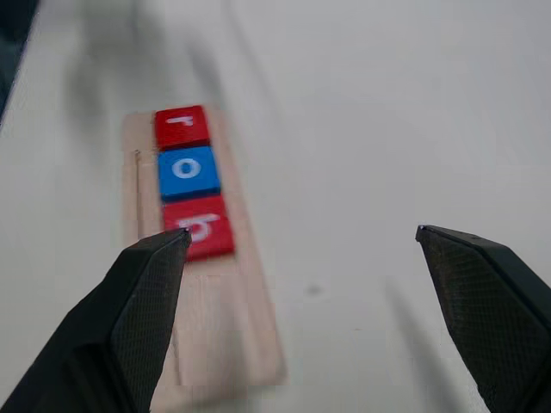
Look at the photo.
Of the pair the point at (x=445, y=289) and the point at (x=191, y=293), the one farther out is the point at (x=191, y=293).
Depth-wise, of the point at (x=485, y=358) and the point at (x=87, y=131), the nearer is the point at (x=485, y=358).
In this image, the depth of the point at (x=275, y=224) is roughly 17.7 centimetres.
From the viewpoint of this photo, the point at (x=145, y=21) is 28.0 centimetres away.
